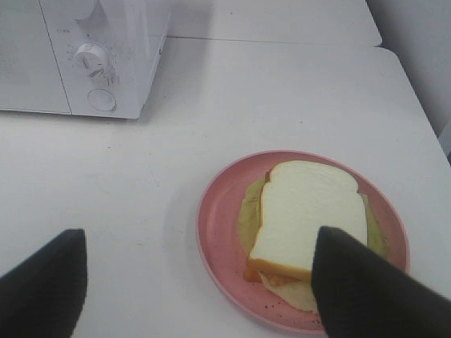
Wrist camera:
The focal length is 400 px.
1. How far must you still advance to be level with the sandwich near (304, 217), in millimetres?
237 millimetres
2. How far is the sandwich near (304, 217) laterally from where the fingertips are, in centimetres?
Right 11 centimetres
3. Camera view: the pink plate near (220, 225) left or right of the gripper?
Right
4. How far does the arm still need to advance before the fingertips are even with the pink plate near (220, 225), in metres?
0.28 metres
